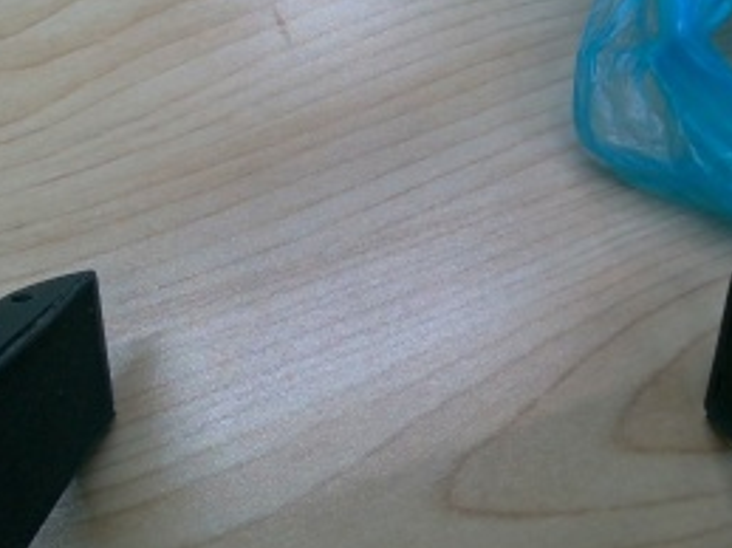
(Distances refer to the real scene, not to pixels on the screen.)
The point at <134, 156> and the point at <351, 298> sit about 2.0 inches from each other.
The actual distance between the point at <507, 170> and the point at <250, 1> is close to 2.7 inches.
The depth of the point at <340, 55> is 5.1 inches.
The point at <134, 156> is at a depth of 4.6 inches.
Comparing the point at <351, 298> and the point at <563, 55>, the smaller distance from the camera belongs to the point at <351, 298>.
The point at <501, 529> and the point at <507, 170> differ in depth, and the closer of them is the point at <501, 529>.
